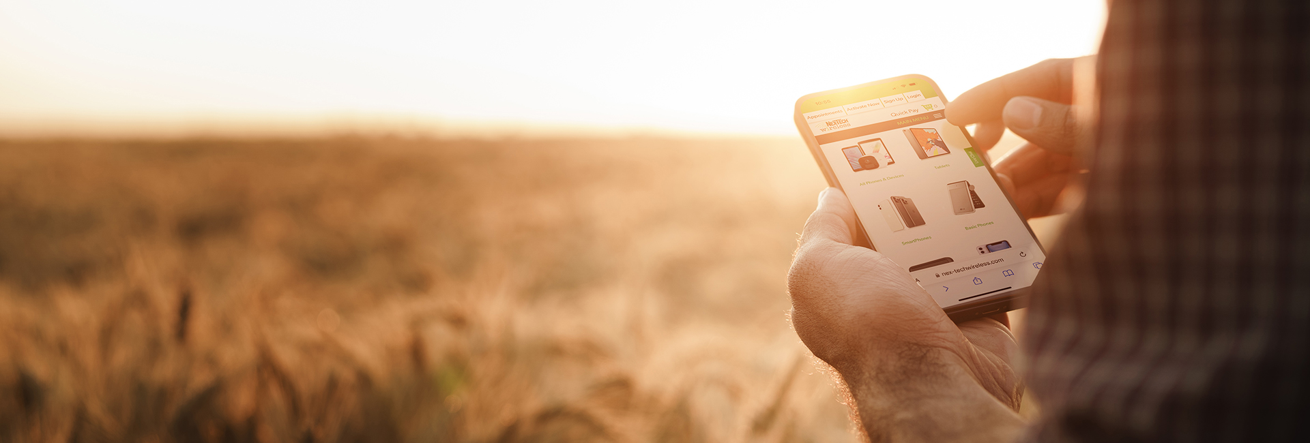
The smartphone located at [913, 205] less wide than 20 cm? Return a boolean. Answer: true
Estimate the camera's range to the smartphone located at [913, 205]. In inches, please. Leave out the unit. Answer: 13.0
